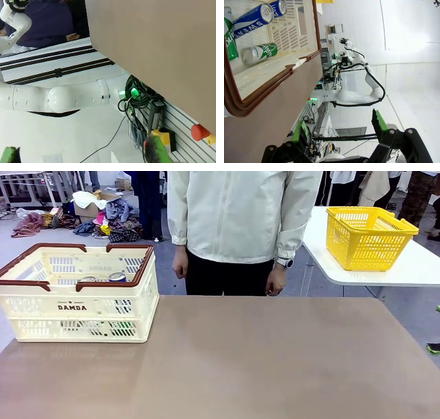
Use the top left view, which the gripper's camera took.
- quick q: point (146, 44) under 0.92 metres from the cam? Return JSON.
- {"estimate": true}
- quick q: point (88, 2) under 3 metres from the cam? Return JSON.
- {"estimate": true}
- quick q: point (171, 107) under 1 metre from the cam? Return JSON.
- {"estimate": true}
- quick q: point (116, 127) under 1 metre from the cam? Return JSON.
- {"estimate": false}
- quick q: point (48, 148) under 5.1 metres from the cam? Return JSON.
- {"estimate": true}
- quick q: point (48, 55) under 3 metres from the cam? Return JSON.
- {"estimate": true}
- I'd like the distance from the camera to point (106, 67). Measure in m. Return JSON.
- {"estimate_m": 1.72}
